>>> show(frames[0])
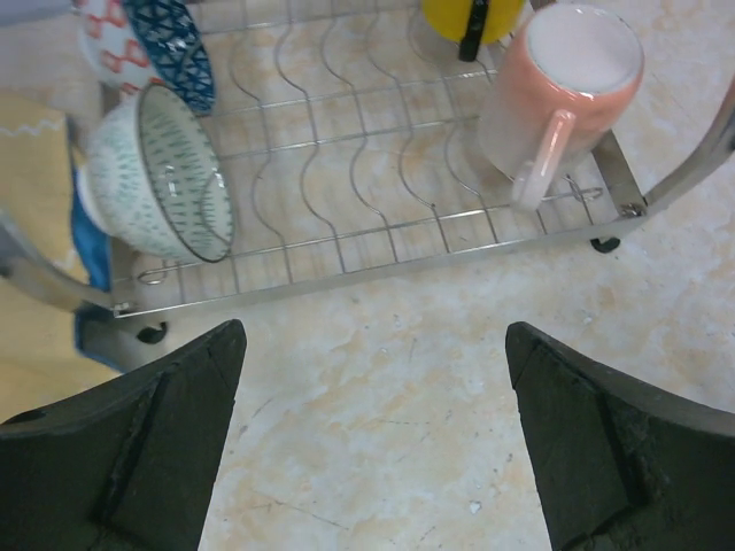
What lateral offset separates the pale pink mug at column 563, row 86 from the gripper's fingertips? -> 4.3 in right
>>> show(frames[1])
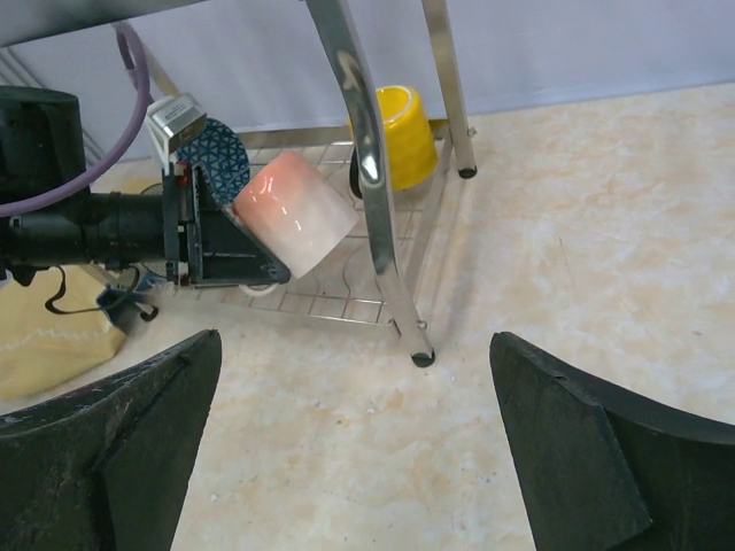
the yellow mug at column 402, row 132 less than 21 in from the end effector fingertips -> Yep
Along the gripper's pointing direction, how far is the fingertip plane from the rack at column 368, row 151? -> 6.8 in
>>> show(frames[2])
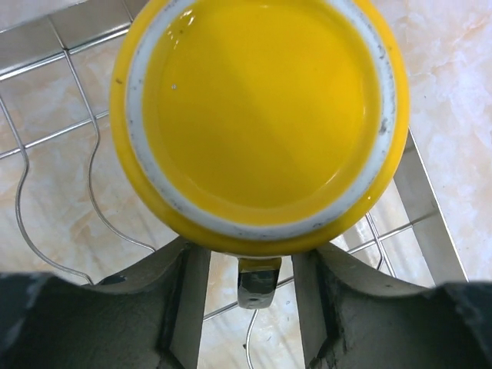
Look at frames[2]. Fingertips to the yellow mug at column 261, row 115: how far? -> 2.9 in
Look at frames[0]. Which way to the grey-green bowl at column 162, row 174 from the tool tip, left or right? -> Left
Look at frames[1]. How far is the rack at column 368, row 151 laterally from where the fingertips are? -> 0.2 in right
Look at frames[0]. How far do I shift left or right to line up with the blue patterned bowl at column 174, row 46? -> 6.6 in left
